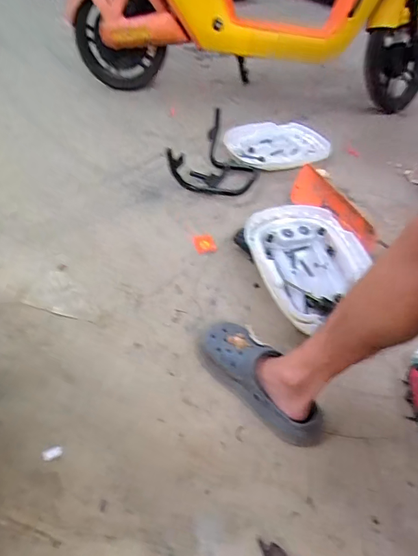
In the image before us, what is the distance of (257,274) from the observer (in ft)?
2.944

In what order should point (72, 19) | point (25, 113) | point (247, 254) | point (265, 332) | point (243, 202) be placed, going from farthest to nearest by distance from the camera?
point (72, 19) → point (25, 113) → point (243, 202) → point (247, 254) → point (265, 332)

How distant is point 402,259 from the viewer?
47.4cm

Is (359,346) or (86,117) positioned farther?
(86,117)

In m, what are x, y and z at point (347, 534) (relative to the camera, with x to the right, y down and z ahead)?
(0.204, 0.379, 0.556)

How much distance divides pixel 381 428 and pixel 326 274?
0.345 m

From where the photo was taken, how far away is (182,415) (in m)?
0.661

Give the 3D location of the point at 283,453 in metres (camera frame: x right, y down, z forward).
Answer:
(0.124, 0.292, 0.626)

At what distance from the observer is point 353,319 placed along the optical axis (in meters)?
0.544

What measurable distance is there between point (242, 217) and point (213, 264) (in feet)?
0.670

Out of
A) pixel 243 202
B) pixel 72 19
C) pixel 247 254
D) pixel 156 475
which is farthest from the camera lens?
pixel 72 19

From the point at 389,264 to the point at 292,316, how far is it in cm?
31.2

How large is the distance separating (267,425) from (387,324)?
0.276 m

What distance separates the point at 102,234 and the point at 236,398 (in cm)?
56.7

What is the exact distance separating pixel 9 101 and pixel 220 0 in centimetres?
86.0

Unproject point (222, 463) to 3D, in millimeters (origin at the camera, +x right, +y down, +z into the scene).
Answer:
(23, 302, 612)

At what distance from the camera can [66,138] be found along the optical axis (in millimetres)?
1205

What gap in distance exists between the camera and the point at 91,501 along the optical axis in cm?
56.7

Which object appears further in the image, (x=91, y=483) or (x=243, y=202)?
(x=243, y=202)

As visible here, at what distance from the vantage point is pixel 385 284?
49.5 centimetres

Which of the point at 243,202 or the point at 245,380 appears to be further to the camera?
the point at 243,202

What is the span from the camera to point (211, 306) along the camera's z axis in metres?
0.847

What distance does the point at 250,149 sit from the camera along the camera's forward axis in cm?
131.8
